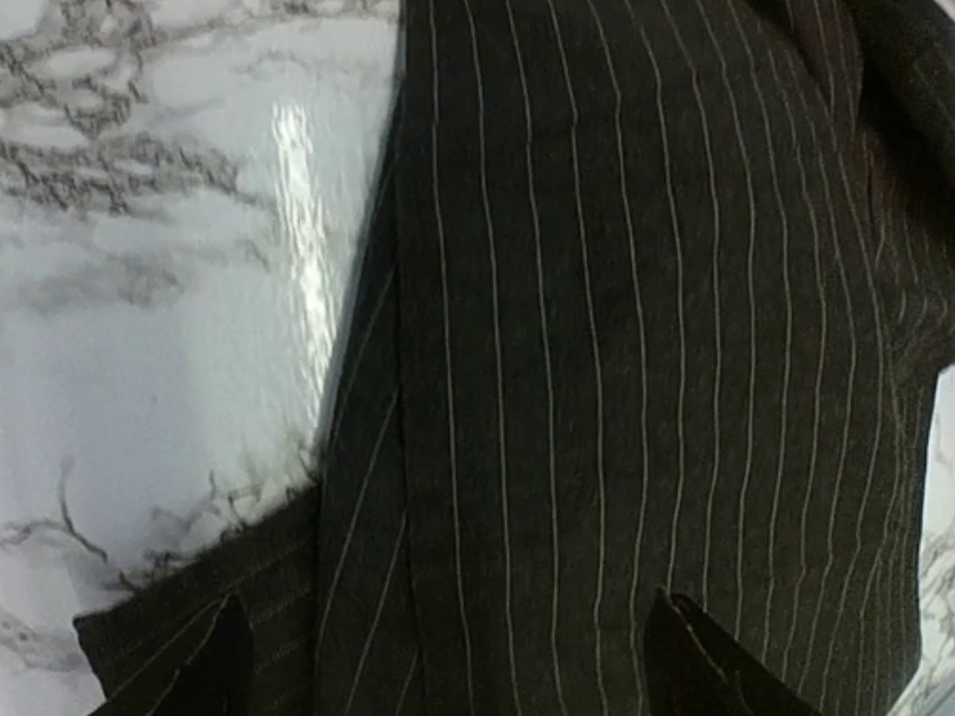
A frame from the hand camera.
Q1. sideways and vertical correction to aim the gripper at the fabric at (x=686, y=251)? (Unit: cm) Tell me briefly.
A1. Just 6.0 centimeters right and 3.5 centimeters up.

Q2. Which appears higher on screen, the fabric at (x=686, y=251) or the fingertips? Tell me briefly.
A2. The fabric at (x=686, y=251) is higher in the photo.

